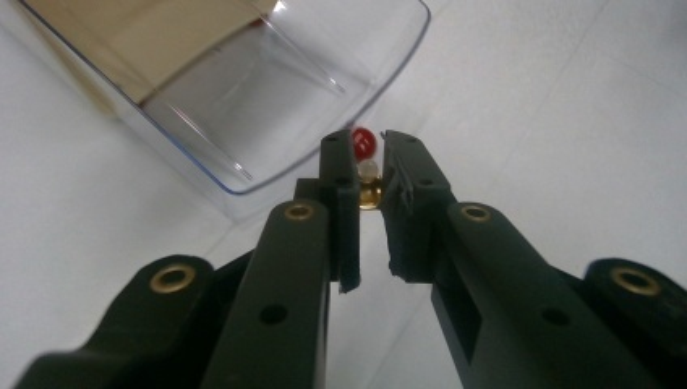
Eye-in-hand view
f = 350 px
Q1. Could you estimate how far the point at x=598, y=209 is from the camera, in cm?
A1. 19.1

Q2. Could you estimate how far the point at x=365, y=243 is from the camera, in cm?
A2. 17.2

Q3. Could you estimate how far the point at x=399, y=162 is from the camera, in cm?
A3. 9.4

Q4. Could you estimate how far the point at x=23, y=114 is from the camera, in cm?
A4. 18.5

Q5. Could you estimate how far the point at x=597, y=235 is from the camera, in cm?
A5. 18.5

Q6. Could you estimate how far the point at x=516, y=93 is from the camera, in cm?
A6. 22.0

